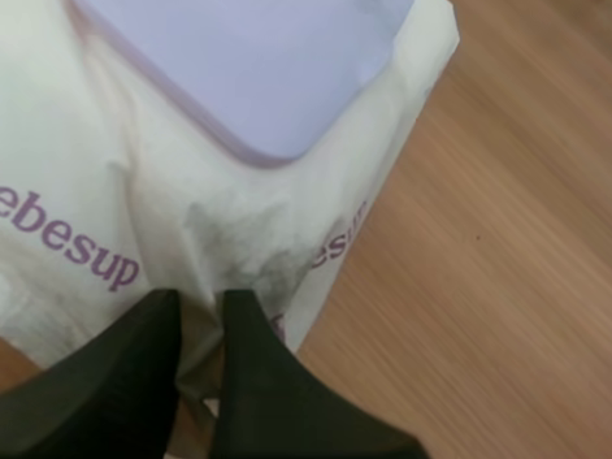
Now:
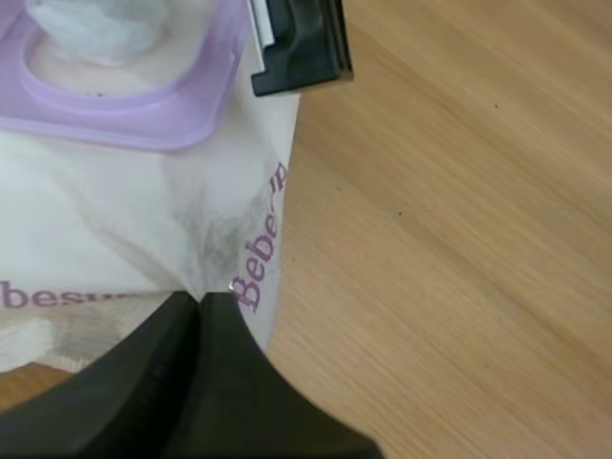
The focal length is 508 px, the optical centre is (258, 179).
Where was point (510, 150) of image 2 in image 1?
[580, 190]
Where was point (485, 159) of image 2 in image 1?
[557, 195]
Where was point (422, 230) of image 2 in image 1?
[502, 261]
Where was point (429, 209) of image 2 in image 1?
[507, 240]
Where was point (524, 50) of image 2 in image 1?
[587, 92]
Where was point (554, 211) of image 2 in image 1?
out of view
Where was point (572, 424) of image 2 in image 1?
out of view
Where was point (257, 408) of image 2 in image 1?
on the gripper
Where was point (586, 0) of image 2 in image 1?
out of view
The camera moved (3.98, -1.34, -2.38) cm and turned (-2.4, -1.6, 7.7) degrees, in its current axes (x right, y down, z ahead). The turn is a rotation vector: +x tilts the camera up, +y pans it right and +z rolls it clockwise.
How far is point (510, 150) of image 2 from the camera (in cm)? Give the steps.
Match in image 1: (580, 190)
Lens distortion: small
Without the rotation = (580, 190) rotated by (2.4, 1.6, -7.7) degrees = (598, 124)
Disparity in x = 598 - 510 = 88 px
Pixels from centre = 598 - 258 = 340 px
Depth = (focal length · move right - pixels from centre · move ahead) / disparity = (508 · 3.98 - 340 · (-2.38)) / 88 = (2021.84 - (-809.2)) / 88 = 2831.04 / 88 = 32.2 cm
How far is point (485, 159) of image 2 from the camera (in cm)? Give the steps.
Match in image 1: (557, 195)
Lens distortion: small
Without the rotation = (557, 195) rotated by (2.4, 1.6, -7.7) degrees = (575, 132)
Disparity in x = 575 - 485 = 90 px
Pixels from centre = 575 - 258 = 317 px
Depth = (focal length · move right - pixels from centre · move ahead) / disparity = (508 · 3.98 - 317 · (-2.38)) / 90 = (2021.84 - (-754.46)) / 90 = 2776.3 / 90 = 30.8 cm
